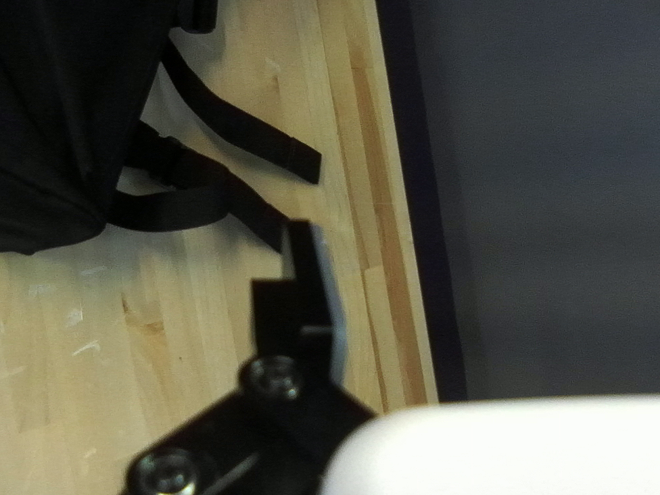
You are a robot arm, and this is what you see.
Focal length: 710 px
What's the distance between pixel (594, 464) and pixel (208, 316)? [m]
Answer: I get 0.454 metres.
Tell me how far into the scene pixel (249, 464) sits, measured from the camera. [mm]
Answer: About 106 millimetres from the camera.
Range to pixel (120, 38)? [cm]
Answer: Roughly 40.4 centimetres from the viewpoint.
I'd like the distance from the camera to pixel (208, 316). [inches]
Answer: It's about 20.6 inches away.
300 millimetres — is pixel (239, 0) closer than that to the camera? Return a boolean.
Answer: False
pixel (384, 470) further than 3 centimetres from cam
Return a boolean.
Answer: True
